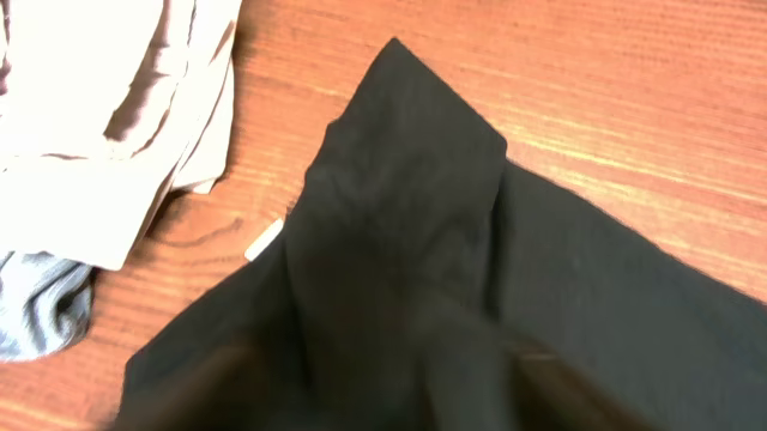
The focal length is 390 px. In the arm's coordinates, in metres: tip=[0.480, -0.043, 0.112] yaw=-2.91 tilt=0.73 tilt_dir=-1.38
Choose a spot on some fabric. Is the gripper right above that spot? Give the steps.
Fabric: pixel (43, 280)
Going straight down, the gripper lands at: (374, 339)
Offset right in the image: about -0.155 m
Offset up in the image: about 0.024 m
Image right, in the arm's axes = (cos(yaw), sin(yaw)) = (cos(-2.91), sin(-2.91)) = (-0.973, -0.230)
Image up, in the arm's axes = (-sin(yaw), cos(yaw)) = (0.230, -0.973)
Move = offset right * image right + offset up * image up = -0.155 * (-0.973, -0.230) + 0.024 * (0.230, -0.973) = (0.156, 0.012) m
New position = tip + move = (0.480, -0.043) + (0.156, 0.012) = (0.636, -0.031) m
Distance to move = sqrt(0.156^2 + 0.012^2) = 0.156 m
Lined up (within 0.02 m)? 0.156 >= 0.02, so no
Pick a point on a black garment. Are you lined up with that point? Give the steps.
Black garment: pixel (451, 304)
Going straight down, the gripper lands at: (374, 339)
Offset right in the image: about 0.041 m
Offset up in the image: about 0.019 m
Image right, in the arm's axes = (cos(yaw), sin(yaw)) = (cos(-2.91), sin(-2.91)) = (-0.973, -0.230)
Image up, in the arm's axes = (-sin(yaw), cos(yaw)) = (0.230, -0.973)
Move = offset right * image right + offset up * image up = 0.041 * (-0.973, -0.230) + 0.019 * (0.230, -0.973) = (-0.036, -0.028) m
New position = tip + move = (0.480, -0.043) + (-0.036, -0.028) = (0.444, -0.071) m
Distance to move = sqrt((-0.036)^2 + (-0.028)^2) = 0.046 m
Lined up (within 0.02 m)? 0.046 >= 0.02, so no
